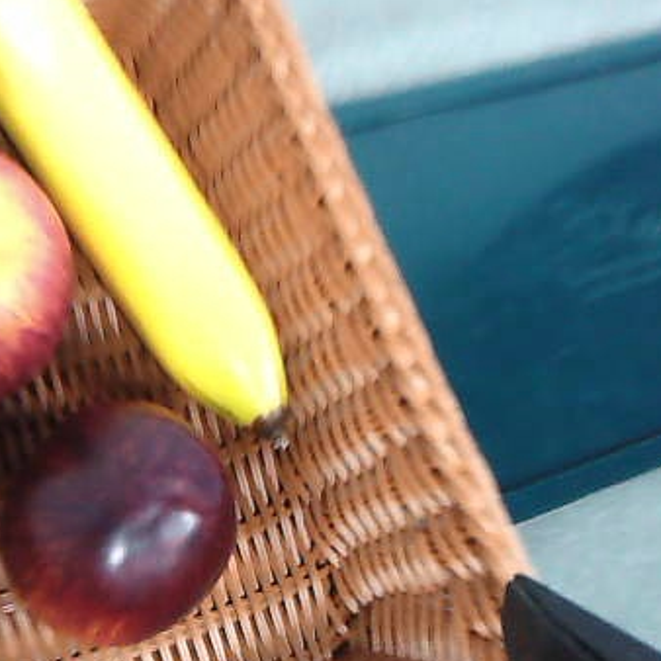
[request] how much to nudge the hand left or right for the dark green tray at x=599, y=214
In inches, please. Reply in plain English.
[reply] To be in line with the dark green tray at x=599, y=214, the fingertips should slide 5.9 in to the right.
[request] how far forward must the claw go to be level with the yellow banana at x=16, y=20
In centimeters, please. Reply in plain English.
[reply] Along the tool axis, the yellow banana at x=16, y=20 sits beyond the tool tip by 16.0 cm.
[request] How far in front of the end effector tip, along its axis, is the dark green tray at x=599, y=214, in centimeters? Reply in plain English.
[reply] Along the gripper's pointing direction, the dark green tray at x=599, y=214 lies ahead of the fingertips by 23.9 cm.
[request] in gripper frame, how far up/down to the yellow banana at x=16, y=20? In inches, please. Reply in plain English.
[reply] The up/down move of the end effector in its own frame that lines it up with the yellow banana at x=16, y=20 is 3.2 in up.
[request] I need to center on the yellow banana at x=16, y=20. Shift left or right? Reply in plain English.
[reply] To line up with the yellow banana at x=16, y=20, the gripper must shift left.
